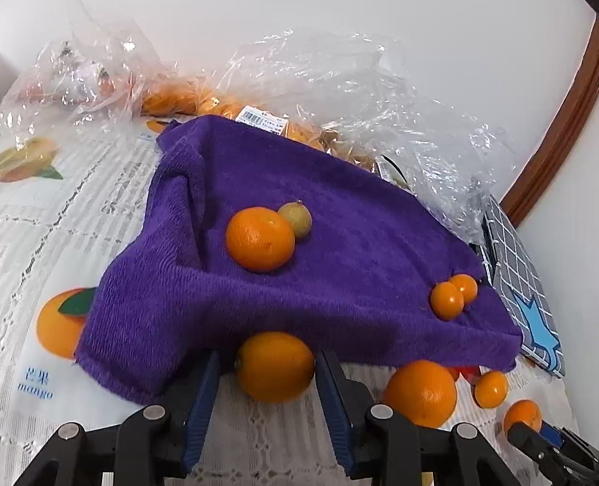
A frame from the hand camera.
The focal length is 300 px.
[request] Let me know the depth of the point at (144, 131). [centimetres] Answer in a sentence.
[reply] In camera coordinates, the point at (144, 131) has a depth of 25.4cm.
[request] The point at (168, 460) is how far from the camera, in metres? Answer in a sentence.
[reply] Relative to the camera, the point at (168, 460) sits at a depth of 0.051m.
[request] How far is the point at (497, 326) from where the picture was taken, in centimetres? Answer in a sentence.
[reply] The point at (497, 326) lies at roughly 24.7cm from the camera.
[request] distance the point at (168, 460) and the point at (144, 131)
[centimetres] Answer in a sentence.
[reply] A straight line from the point at (168, 460) to the point at (144, 131) would be 29.1cm long.
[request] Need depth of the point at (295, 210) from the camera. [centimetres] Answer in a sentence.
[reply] The distance between the lens and the point at (295, 210) is 20.5cm.
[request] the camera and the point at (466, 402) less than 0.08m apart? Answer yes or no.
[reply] no
